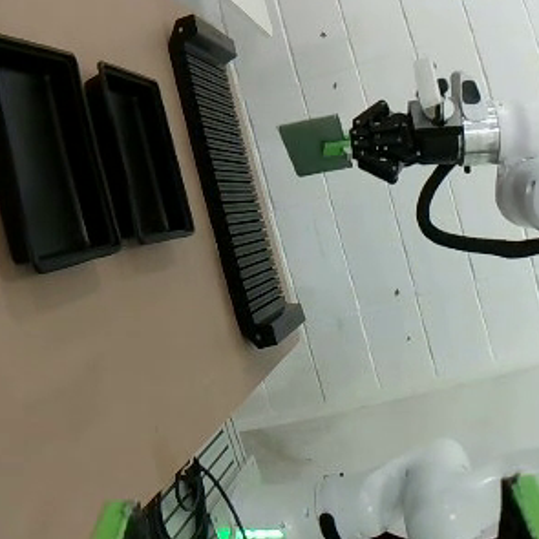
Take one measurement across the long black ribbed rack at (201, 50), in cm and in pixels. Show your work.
Real size ≈ 47.7 cm
Edges: (192, 17), (276, 344)
Size in the image = √((276 − 192)² + (344 − 17)²) = 338 px
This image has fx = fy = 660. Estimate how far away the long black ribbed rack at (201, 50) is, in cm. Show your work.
Distance from the camera = focal length × real size / size in the image = 660 × 47.7 / 338 = 93.1 cm
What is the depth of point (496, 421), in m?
2.023
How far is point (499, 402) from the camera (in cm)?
201.6
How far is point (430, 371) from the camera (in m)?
2.084
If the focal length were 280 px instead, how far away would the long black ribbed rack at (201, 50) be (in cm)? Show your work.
Distance from the camera = focal length × real size / size in the image = 280 × 47.7 / 338 = 39.5 cm
